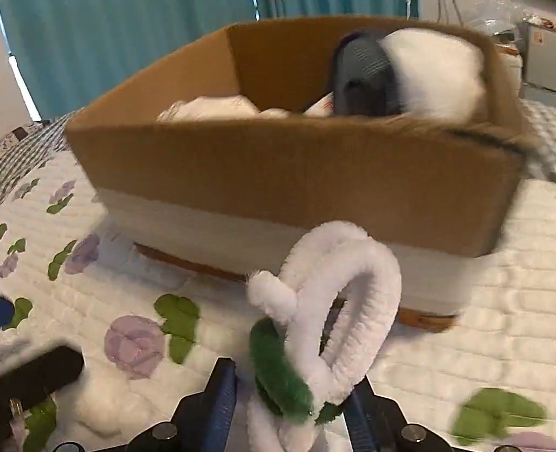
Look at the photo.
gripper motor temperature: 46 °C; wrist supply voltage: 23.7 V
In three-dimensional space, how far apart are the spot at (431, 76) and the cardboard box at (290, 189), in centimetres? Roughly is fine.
About 8 centimetres.
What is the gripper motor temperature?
The gripper motor temperature is 46 °C.
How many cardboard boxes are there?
There is one cardboard box.
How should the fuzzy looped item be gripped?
Gently, without crushing its loops.
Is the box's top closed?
No, the top of the box is open.
